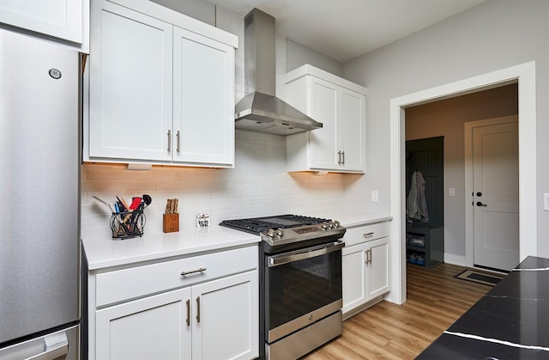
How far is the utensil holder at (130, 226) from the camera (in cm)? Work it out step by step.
Edges: (109, 224), (145, 224)
Physical size: about 21.9 cm
Apparent size = 145 - 109 = 36 px
Focal length: about 280 px
Distance = focal length * physical size / apparent size = 280 * 21.9 / 36 = 170.3 cm
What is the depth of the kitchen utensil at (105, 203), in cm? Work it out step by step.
Edges: (93, 195), (115, 212)
Physical size: about 17.9 cm
Apparent size = sqrt((115 - 93)^2 + (212 - 195)^2) = 28 px
Distance = focal length * physical size / apparent size = 280 * 17.9 / 28 = 179.0 cm
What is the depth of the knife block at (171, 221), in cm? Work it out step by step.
Edges: (171, 212), (171, 232)
Physical size: about 14.1 cm
Apparent size = 232 - 212 = 20 px
Distance = focal length * physical size / apparent size = 280 * 14.1 / 20 = 197.4 cm
